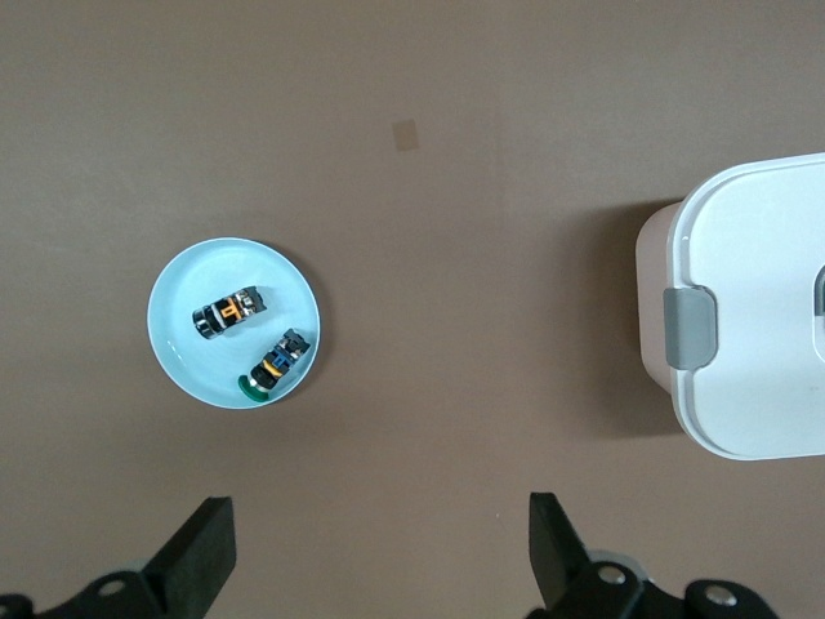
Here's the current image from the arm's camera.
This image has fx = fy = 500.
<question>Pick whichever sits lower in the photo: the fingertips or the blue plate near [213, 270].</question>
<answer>the fingertips</answer>
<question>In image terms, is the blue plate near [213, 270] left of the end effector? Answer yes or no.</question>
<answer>yes</answer>
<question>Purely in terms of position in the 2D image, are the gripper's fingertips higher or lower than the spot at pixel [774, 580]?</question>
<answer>higher</answer>
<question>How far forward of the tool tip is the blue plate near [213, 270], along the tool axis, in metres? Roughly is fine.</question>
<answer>0.38 m</answer>
